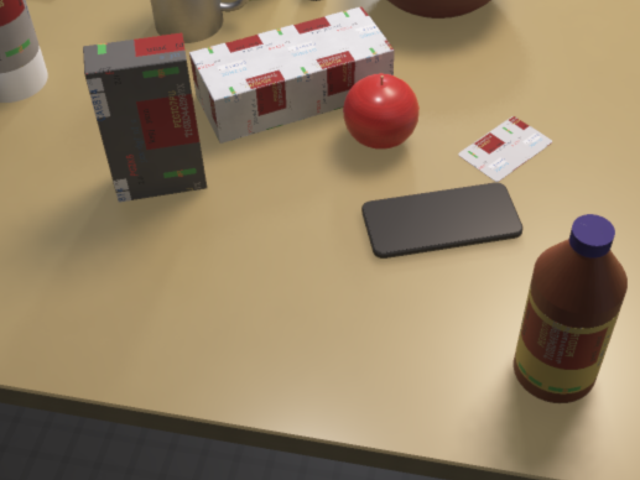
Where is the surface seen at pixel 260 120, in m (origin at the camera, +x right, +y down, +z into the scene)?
(-0.061, -0.123, 1.002)

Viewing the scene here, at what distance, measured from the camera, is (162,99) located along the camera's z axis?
868 mm

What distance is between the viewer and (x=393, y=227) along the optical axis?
912mm

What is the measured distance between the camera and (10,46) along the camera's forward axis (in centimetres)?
100.6

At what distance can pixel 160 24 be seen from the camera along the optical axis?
1.109 m

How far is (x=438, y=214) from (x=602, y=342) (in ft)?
0.767

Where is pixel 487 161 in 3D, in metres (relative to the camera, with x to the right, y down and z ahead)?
(0.168, -0.079, 0.976)

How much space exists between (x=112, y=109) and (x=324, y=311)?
26.0 centimetres

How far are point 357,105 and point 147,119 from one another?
0.204m

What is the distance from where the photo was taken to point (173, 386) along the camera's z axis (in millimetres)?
813

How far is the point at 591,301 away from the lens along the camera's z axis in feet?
2.287

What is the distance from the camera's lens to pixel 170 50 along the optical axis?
849 millimetres

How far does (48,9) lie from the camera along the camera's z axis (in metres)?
1.164
